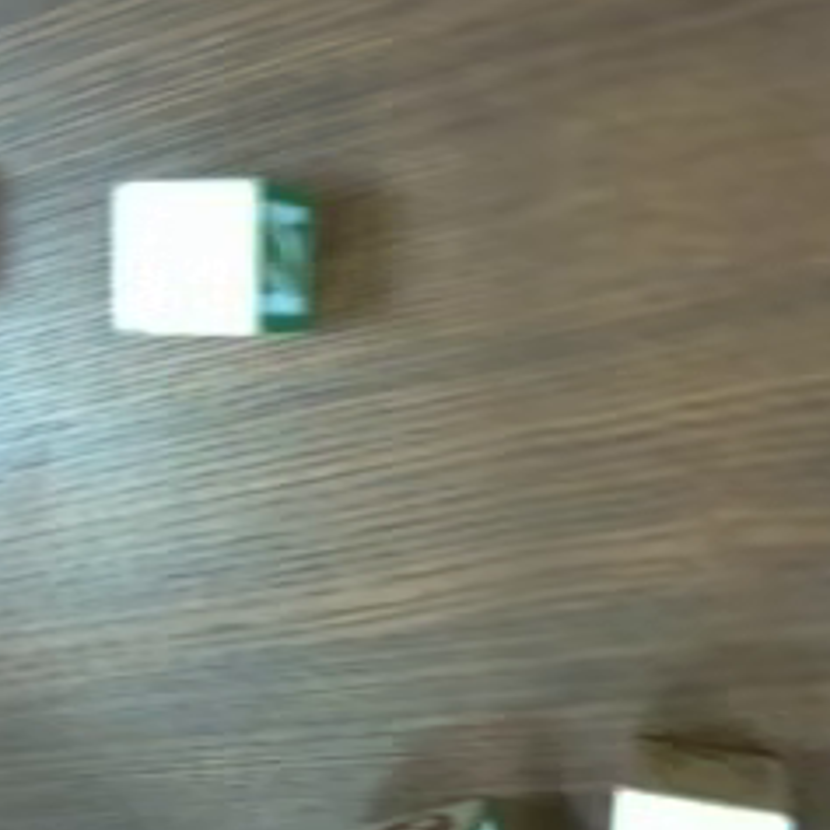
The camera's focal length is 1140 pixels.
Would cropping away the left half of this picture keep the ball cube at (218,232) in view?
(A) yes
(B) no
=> (B) no
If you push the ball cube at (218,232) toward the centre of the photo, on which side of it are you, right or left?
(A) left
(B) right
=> (A) left
